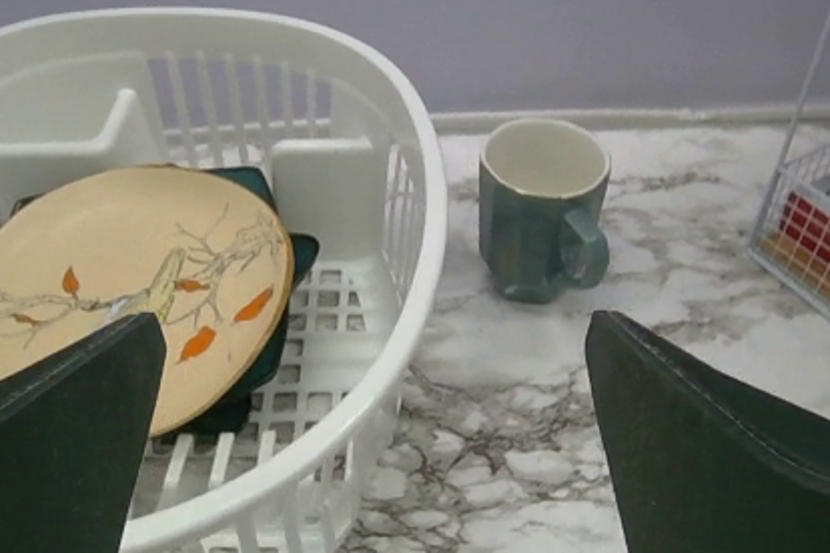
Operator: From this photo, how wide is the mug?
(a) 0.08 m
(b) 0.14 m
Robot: (a)
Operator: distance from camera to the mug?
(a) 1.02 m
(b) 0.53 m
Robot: (b)
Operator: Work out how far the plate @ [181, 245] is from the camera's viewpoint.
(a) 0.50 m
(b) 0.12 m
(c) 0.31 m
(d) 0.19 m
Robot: (a)
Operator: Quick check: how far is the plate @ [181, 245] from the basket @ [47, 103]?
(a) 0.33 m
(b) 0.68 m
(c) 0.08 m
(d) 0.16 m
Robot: (d)
